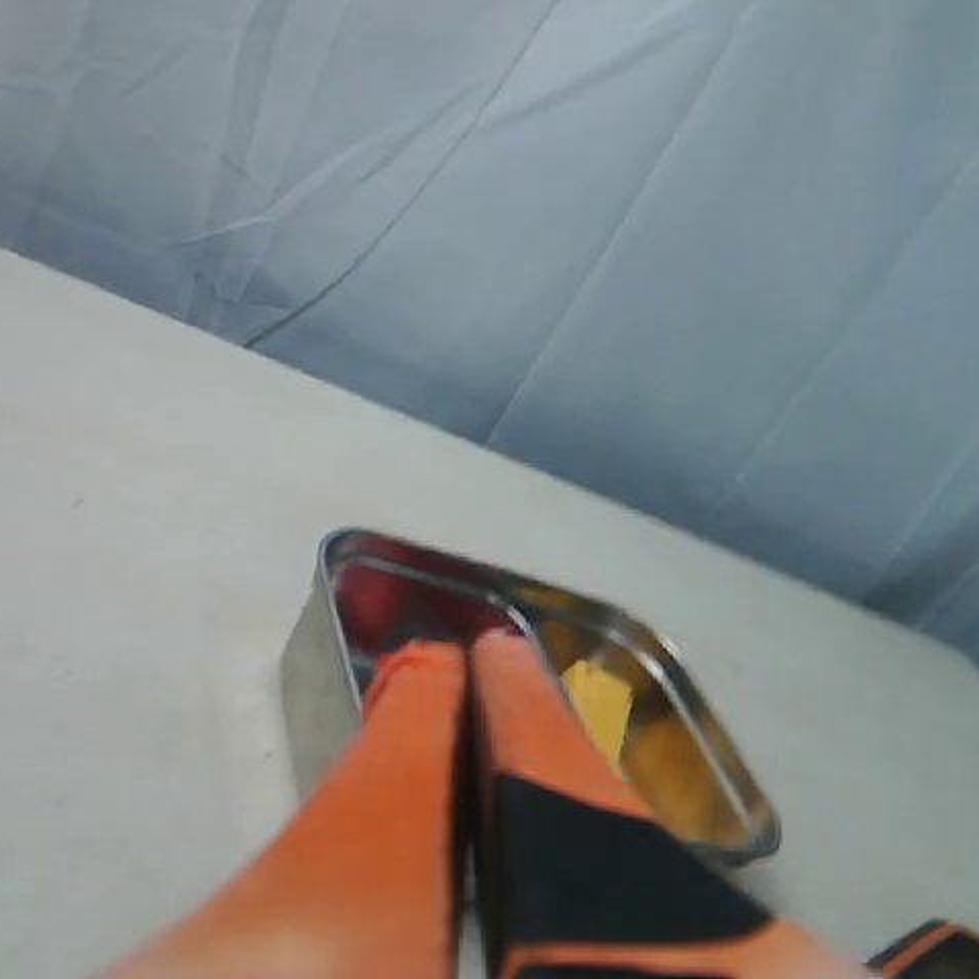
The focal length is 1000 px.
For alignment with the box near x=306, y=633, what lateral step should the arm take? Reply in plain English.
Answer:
To line the gripper up with the box near x=306, y=633, it needs to move 6.5cm left.
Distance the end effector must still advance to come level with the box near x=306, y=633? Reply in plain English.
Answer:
The along-axis distance from the fingertips to the box near x=306, y=633 works out to 26.9cm.
